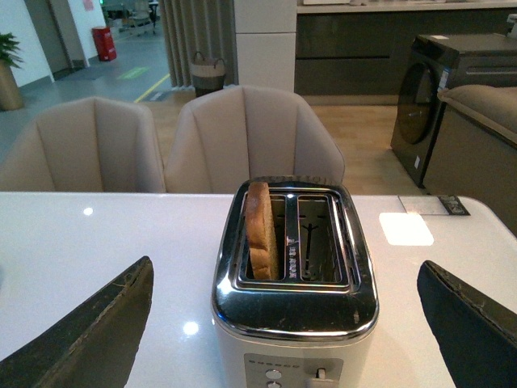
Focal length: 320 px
**Looking through the wrist camera, do I go up or down to face the toaster at (294, 328) head-on?**
Down

**How far away does the bread at (260, 231) sit from the point where this was shot?**
30.8 cm

**does the tool need to go right to center on the toaster at (294, 328)**
Yes

**How much reach is still needed along the approach axis to get level with the toaster at (294, 328)?**
9.5 cm

